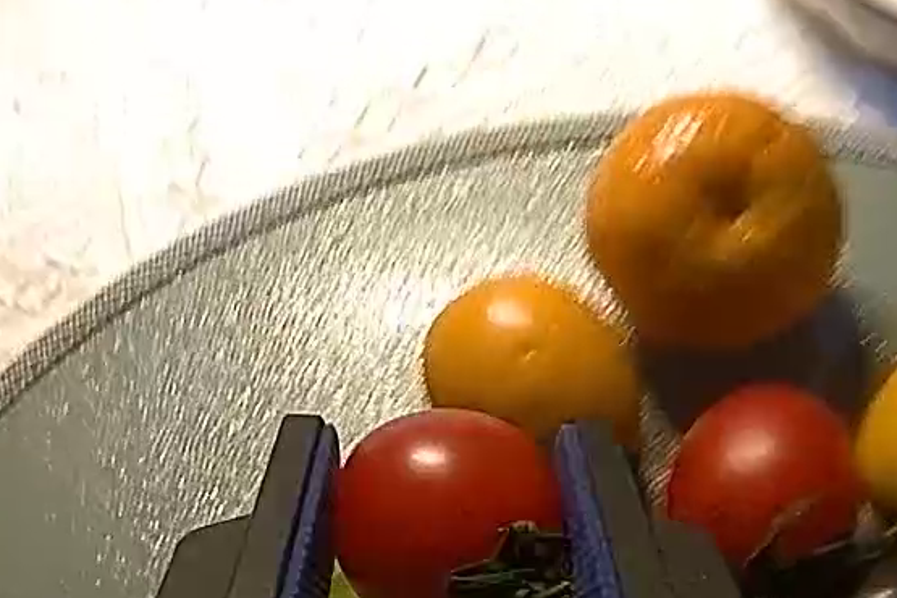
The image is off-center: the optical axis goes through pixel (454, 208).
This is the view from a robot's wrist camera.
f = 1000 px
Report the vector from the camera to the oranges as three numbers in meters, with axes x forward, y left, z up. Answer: [0.151, -0.041, -0.005]
